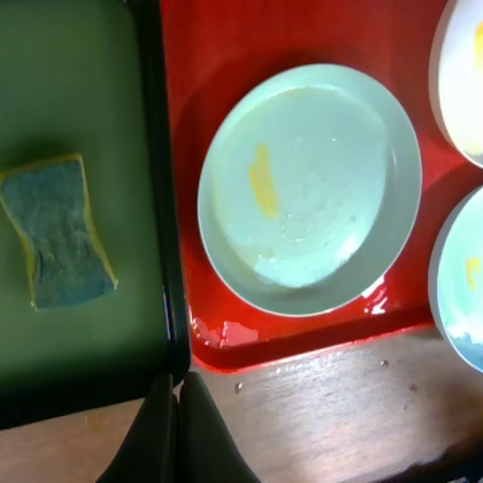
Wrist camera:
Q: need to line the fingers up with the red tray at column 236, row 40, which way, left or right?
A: Right.
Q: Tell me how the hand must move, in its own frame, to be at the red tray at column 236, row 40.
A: 3.6 cm right; 6.5 cm up; 25.9 cm forward.
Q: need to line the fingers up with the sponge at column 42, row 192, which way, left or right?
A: Left.
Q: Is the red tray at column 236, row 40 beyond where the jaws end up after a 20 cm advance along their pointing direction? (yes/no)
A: Yes.
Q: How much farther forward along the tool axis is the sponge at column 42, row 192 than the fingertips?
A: Roughly 18.1 cm.
